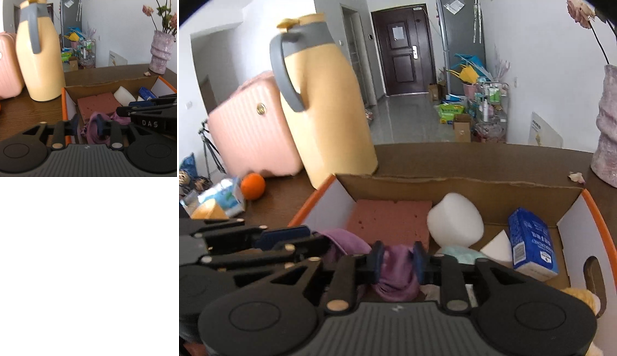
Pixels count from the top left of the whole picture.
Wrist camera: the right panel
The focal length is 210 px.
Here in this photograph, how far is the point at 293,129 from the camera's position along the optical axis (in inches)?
11.55

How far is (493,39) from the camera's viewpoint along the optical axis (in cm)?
154.5

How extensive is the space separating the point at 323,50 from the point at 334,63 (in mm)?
28

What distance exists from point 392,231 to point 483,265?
0.144 m

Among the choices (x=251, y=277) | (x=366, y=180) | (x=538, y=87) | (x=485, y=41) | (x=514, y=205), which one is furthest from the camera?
(x=485, y=41)

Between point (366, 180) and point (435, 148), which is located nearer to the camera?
point (366, 180)

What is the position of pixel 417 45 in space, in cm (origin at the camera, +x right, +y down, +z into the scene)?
(38.6, -319.3, 344.4)

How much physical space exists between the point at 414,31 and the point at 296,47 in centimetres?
447.3

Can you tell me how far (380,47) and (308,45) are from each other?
4564 mm

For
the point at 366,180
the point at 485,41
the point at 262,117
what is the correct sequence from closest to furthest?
the point at 366,180 → the point at 262,117 → the point at 485,41

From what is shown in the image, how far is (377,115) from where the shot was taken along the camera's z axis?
10.746 feet

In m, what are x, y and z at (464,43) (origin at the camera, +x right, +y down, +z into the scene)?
(0.869, -2.003, 2.008)

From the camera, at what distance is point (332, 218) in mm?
243

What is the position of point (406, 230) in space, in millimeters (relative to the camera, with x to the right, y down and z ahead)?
(8, 37, 220)

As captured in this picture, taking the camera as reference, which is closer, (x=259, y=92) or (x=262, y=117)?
(x=259, y=92)

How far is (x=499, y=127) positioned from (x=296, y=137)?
6.141ft

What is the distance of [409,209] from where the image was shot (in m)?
0.243

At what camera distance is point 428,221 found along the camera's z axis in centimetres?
21.6

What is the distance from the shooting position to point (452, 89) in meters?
2.513

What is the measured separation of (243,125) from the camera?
333 millimetres

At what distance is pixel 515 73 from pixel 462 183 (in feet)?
5.474

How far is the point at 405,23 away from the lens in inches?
123.17

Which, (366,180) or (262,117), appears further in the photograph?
(262,117)
